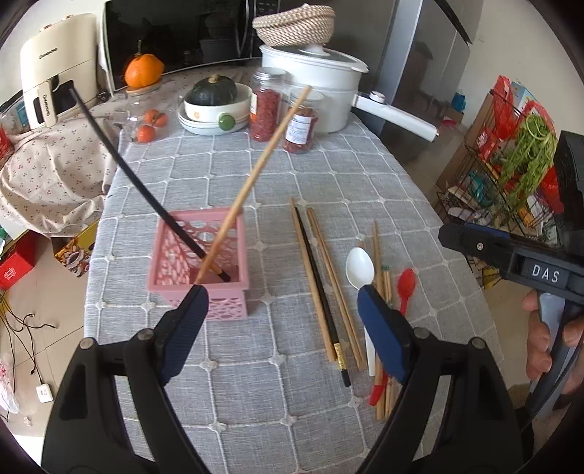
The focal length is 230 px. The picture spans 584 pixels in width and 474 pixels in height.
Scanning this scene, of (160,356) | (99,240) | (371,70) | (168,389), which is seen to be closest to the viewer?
(160,356)

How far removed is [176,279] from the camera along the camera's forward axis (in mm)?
191

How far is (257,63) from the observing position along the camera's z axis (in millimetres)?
537

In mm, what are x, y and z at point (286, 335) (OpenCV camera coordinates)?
(5, 114, 222)

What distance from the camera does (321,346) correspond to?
21.6 cm

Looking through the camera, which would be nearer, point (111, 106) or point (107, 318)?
point (107, 318)

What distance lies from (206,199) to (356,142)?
356 mm

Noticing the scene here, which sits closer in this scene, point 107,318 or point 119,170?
point 107,318

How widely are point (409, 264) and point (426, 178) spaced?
959 mm

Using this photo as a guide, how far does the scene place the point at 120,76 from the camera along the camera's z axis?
12.27 inches

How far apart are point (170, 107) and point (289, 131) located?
1.019ft

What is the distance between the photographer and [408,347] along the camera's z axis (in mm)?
63

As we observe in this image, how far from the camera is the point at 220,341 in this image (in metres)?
0.209

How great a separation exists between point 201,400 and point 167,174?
34.4cm

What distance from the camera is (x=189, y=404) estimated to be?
0.160 meters

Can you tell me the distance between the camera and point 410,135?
0.769 m

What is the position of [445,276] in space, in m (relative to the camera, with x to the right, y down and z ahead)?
(0.256, 0.074, 0.279)
